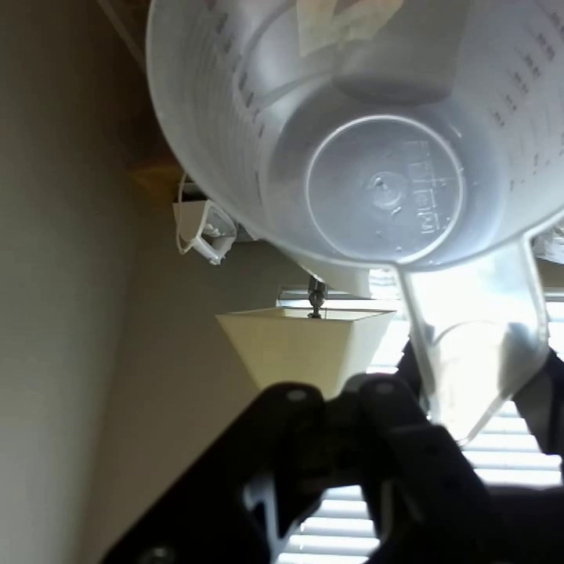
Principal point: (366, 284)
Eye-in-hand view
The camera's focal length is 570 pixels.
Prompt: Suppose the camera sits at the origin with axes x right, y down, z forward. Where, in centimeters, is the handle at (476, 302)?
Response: [2.8, 0.4, 14.9]

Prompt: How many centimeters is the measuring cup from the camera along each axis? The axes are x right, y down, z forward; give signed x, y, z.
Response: [1.2, -6.2, 22.5]

